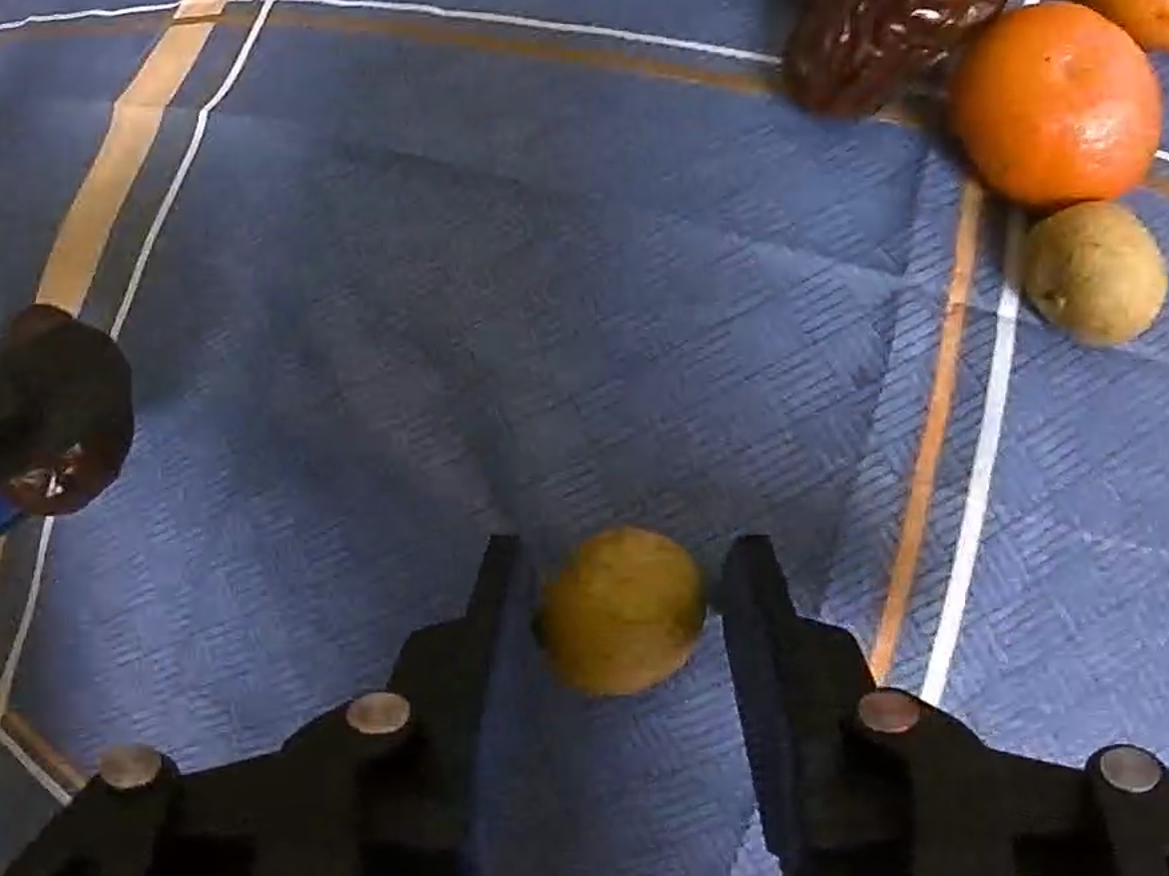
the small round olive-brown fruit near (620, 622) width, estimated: 2.4 cm.
